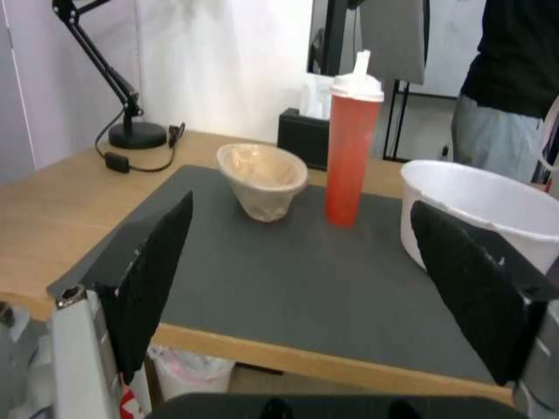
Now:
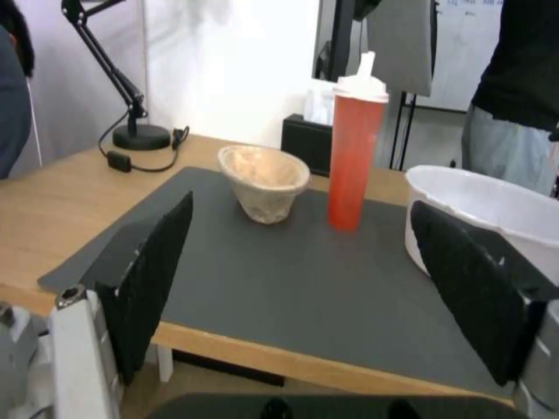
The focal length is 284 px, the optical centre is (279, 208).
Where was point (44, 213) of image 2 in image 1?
[46, 219]
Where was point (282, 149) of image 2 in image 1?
[279, 146]
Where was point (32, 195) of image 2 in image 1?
[32, 201]
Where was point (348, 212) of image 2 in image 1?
[345, 208]
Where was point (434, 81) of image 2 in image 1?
[427, 68]
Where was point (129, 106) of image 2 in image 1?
[124, 105]
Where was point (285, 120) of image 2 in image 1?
[280, 116]
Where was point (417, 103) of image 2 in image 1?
[410, 90]
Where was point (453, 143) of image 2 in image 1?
[445, 128]
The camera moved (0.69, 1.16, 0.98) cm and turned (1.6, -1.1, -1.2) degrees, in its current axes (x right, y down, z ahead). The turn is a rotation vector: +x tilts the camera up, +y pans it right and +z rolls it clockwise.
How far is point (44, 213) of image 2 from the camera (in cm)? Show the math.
Same point in image 1: (46, 219)
Lens distortion: small
With the camera's turn undone = (46, 219) rotated by (-1.6, 1.1, 1.2) degrees = (54, 222)
Parallax in x = 54 - 44 = 10 px
Pixels from centre = 54 - 279 = -225 px
Depth = (focal length * move right - pixels from centre * move ahead) / parallax = (284 * 0.69 - (-225) * 0.98) / 10 = (195.96 - (-220.5)) / 10 = 416.46 / 10 = 41.6 cm
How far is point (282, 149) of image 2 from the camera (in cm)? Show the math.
Same point in image 1: (279, 146)
Lens distortion: small, but non-square pixels can throw off triangulation
Depth by eye: about 74.2 cm
